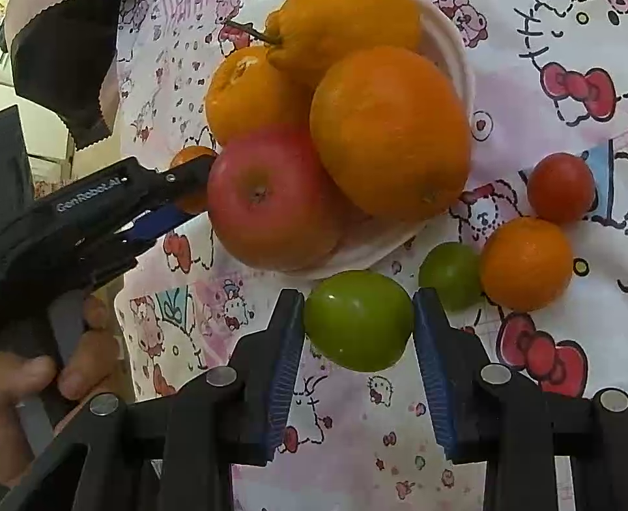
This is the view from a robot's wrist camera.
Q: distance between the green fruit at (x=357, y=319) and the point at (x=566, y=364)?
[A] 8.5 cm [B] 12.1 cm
B
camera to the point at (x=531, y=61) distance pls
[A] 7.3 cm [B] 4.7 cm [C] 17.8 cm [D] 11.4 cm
C
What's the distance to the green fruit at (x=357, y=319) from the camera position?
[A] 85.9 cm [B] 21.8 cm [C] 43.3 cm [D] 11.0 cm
D
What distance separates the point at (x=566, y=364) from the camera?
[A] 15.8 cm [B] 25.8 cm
A
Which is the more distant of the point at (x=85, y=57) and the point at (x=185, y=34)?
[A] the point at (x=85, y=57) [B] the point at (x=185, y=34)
A
